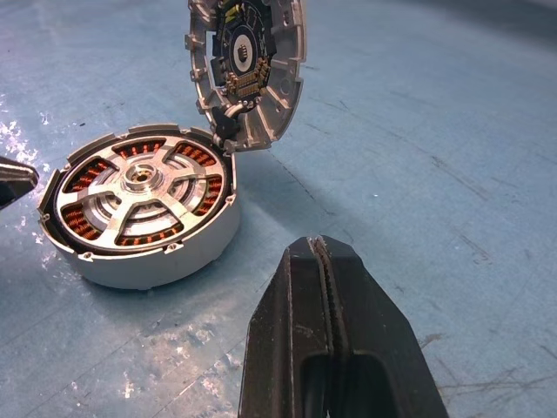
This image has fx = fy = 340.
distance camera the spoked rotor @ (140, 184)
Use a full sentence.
The distance from the camera to the spoked rotor @ (140, 184) is 16.3 cm.
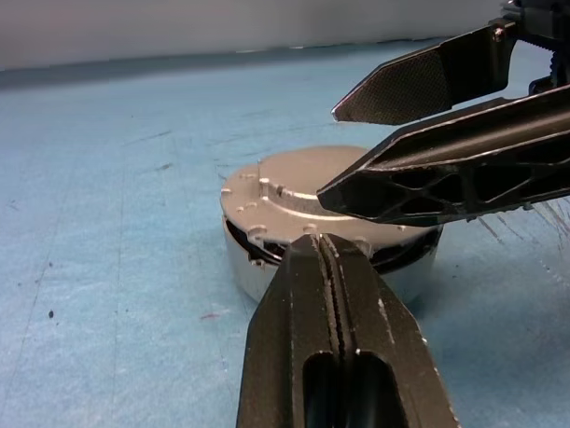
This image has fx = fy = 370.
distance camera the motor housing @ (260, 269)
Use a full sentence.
The distance from the camera to the motor housing @ (260, 269) is 13.1 cm.
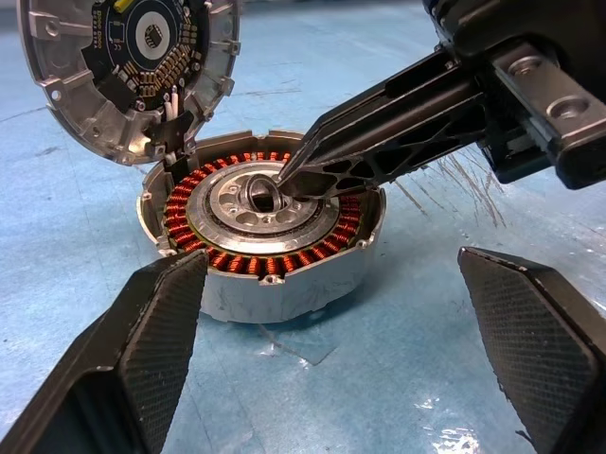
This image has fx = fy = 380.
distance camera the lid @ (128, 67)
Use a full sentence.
The distance from the camera to the lid @ (128, 67) is 11.6 cm.
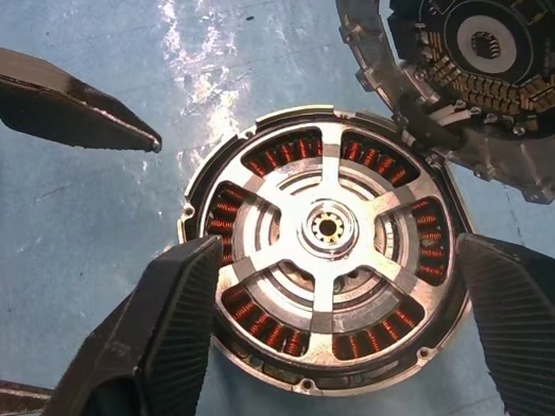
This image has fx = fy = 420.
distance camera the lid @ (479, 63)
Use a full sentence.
The distance from the camera to the lid @ (479, 63) is 10.5 cm.
